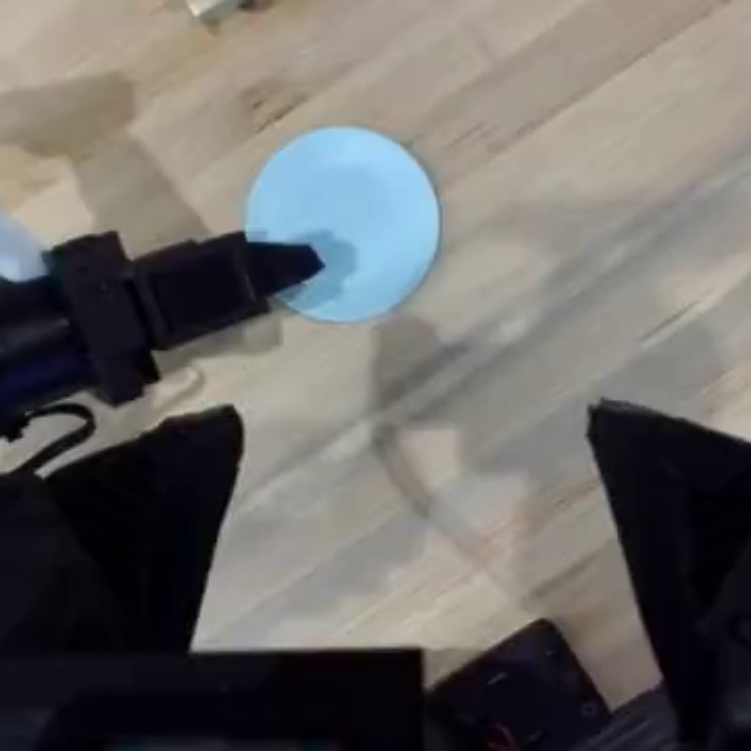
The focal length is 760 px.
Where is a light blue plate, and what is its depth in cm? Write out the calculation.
Pixel: (343, 199)
Edge pixels: (301, 136), (392, 307)
Span in the image = sqrt((392 - 301)^2 + (307 - 136)^2) = 194 px
True span ≈ 11.5 cm
Distance from the camera = focal length * true span / span in the image = 760 * 11.5 / 194 = 45.1 cm
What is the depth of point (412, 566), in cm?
45.7
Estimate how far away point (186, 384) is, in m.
0.462
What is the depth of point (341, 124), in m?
0.457
